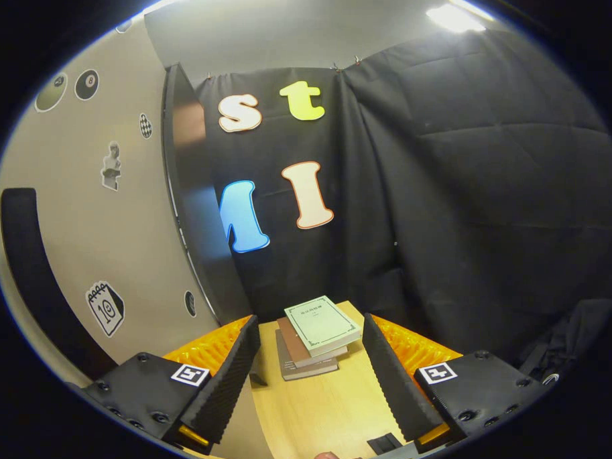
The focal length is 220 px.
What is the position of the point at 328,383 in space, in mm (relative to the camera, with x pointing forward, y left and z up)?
(412, -57, -452)

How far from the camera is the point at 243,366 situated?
0.093m

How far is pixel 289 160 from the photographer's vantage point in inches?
32.35

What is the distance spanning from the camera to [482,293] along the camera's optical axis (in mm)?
492

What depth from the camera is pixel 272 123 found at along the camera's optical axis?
31.40 inches

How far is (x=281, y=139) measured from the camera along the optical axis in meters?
0.810

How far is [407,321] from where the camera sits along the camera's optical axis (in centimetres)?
80.3

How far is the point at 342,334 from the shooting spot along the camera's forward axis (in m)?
0.486

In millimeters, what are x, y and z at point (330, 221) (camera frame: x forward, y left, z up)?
(883, -101, 38)

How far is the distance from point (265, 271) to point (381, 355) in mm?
739

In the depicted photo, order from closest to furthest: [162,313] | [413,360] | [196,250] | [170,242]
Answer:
[413,360]
[162,313]
[170,242]
[196,250]

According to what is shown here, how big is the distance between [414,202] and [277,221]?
1.719 ft

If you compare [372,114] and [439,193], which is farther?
[372,114]

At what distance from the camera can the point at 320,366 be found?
46.3 cm

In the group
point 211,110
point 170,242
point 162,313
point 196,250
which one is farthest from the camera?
point 211,110

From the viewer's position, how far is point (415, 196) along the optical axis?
2.288ft

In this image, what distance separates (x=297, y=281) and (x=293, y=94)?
0.966 m

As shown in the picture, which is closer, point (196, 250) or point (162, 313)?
point (162, 313)

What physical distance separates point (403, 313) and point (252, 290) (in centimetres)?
67.0

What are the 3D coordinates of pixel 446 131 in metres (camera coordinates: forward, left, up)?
(0.530, -0.468, 0.375)

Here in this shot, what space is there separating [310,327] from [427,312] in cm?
47.7

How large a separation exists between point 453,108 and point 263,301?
1.083 meters

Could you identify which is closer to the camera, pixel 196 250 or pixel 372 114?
pixel 196 250
